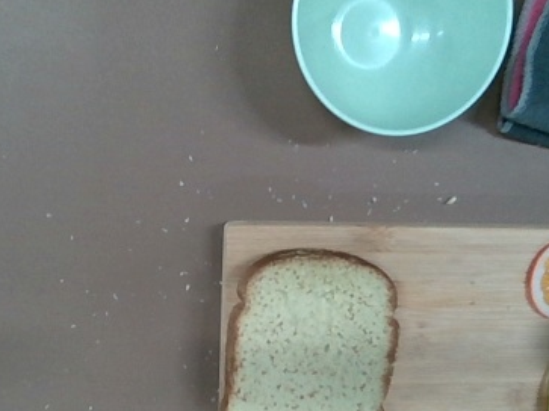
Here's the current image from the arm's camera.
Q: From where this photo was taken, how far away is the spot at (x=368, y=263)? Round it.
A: 14 in
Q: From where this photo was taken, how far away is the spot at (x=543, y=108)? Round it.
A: 15 in
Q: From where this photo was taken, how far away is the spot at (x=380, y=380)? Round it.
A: 15 in
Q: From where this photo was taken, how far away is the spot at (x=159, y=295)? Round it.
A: 15 in
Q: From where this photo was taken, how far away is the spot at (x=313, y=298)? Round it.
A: 14 in
